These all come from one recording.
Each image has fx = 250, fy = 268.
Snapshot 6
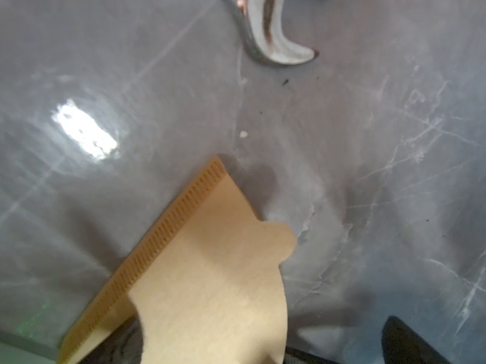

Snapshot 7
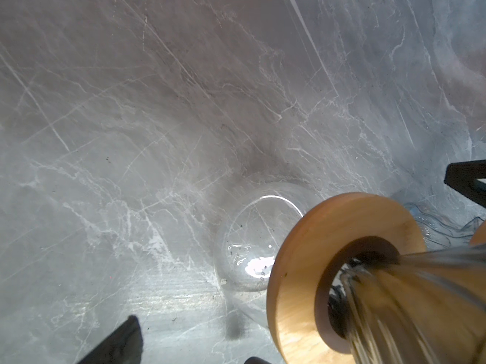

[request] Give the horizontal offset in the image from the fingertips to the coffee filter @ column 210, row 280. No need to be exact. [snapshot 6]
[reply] Roughly 2 cm left for the coffee filter @ column 210, row 280.
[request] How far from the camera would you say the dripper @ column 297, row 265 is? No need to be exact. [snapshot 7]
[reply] Roughly 11 cm.
